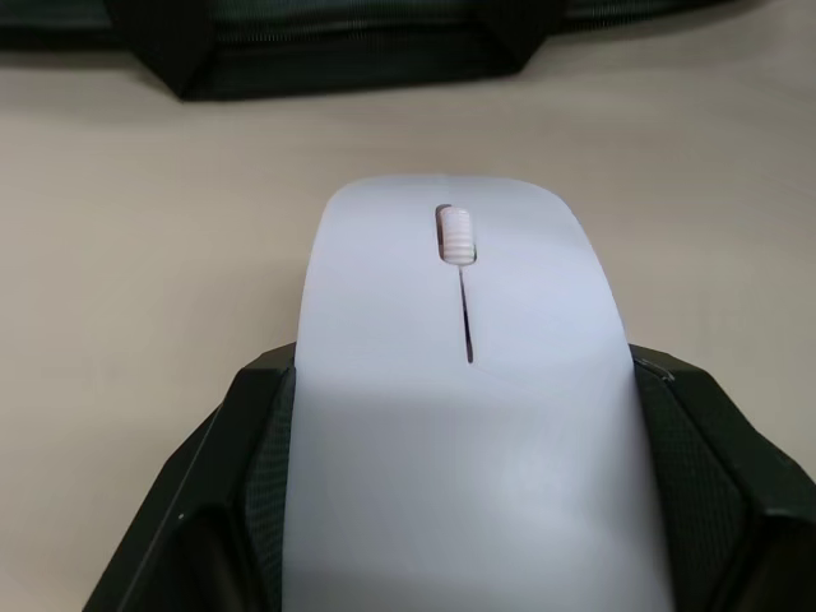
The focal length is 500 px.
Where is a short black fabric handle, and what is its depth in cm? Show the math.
Position in the image: (171, 35)
Edge pixels: (130, 49), (536, 49)
Size in the image = 536 − 130 = 406 px
True size ≈ 14.3 cm
Depth = focal length × true size / size in the image = 500 × 14.3 / 406 = 17.6 cm
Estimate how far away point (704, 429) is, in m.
0.065
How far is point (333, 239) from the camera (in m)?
0.096
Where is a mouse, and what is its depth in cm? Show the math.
Position in the image: (472, 474)
Edge pixels: (296, 393), (636, 393)
Size in the image = 636 − 296 = 340 px
True size ≈ 5.3 cm
Depth = focal length × true size / size in the image = 500 × 5.3 / 340 = 7.8 cm
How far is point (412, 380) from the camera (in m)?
0.077
